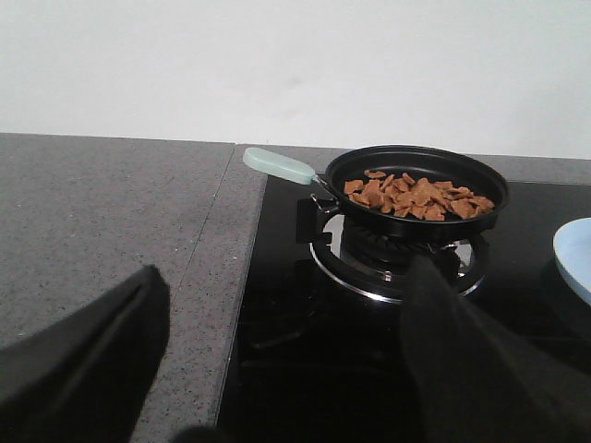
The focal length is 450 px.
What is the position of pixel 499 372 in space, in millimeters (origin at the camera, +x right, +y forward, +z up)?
(34, 77, -29)

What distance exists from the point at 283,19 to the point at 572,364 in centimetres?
51.8

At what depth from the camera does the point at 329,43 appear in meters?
0.639

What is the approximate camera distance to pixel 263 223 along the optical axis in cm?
51.5

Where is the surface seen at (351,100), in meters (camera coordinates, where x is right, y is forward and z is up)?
(0.083, 0.679, 0.151)

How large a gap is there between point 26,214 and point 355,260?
0.376 meters

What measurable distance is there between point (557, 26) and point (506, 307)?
42.4 centimetres

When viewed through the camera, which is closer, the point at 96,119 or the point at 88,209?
the point at 88,209

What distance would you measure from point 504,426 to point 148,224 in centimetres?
48.0

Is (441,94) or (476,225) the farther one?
(441,94)

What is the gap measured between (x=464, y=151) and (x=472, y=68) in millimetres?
130

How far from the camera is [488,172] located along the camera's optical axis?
0.453 metres

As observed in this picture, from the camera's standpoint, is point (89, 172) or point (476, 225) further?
point (89, 172)

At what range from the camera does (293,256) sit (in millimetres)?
463

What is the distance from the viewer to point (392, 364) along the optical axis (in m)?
0.347

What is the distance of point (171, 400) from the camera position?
0.318 meters

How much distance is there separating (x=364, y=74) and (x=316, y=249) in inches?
12.71

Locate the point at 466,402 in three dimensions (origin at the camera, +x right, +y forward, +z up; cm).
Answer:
(3.2, 8.5, -3.7)

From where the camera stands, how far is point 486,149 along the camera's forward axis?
71.2cm

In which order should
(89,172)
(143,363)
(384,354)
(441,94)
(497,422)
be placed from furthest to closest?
(441,94) > (89,172) > (384,354) > (143,363) > (497,422)

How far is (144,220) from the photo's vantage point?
517 mm

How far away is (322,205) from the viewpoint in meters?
0.439

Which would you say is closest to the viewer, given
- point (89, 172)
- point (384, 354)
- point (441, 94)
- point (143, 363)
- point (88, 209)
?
point (143, 363)
